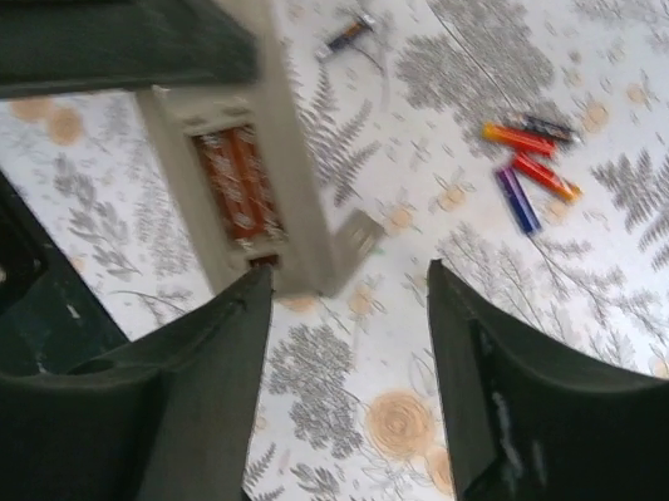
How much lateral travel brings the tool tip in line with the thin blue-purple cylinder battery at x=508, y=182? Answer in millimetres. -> 92 mm right
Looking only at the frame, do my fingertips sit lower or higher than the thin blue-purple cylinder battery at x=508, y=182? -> Lower
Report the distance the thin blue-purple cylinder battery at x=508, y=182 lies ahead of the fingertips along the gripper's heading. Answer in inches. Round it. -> Around 5 in
